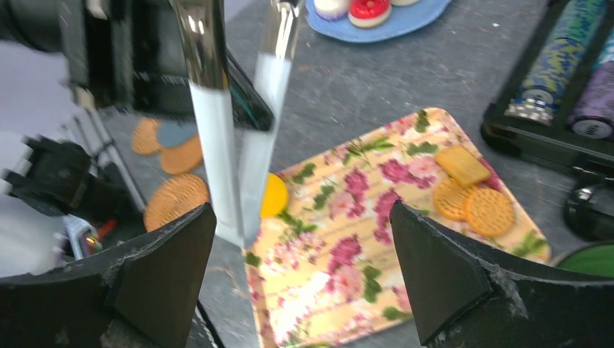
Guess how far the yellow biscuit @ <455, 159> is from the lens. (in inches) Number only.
13.7

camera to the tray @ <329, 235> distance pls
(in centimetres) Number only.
36.6

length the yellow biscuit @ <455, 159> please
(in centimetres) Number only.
5.5

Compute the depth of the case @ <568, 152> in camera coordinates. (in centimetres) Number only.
29.1

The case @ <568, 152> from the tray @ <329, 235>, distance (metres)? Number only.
0.249

